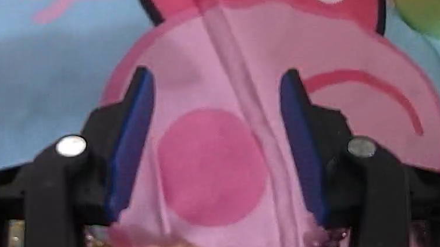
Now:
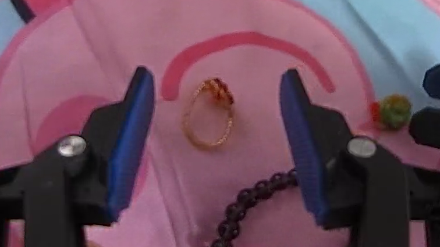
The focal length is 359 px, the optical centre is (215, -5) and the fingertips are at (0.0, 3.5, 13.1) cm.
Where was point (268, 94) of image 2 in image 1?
[370, 128]
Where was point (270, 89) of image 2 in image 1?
[374, 126]
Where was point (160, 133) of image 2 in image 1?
[280, 155]
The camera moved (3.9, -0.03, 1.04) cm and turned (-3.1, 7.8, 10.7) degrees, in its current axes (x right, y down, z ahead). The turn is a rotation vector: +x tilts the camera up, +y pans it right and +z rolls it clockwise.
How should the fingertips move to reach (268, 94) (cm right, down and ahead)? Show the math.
Match in image 1: (370, 128)
Lens distortion: too large to triangulate
Estimated depth ≈ 14.7 cm
Right of the camera = (x - centre x) × depth / focal length = (268 - 215) × 14.7 / 359 = 2.2 cm
Down from the camera = (y - centre y) × depth / focal length = (94 - (-5)) × 14.7 / 359 = 4.1 cm
Offset = (right, down, depth) - fingertips = (2.2, 4.1, 14.7) - (0.0, 3.5, 13.1) = (2.2, 0.6, 1.6) cm
Would closing now pinch that exact spot? maybe
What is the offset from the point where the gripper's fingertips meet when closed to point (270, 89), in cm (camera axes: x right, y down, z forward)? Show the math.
Match in image 1: (374, 126)
Lens distortion: too large to triangulate
Estimated depth ≈ 14.9 cm
Right of the camera ≈ 2.4 cm
Down from the camera ≈ 4.1 cm
Offset = (right, down, depth) - fingertips = (2.4, 4.1, 14.9) - (0.0, 3.5, 13.1) = (2.4, 0.6, 1.8) cm
Would closing now pinch that exact spot? no
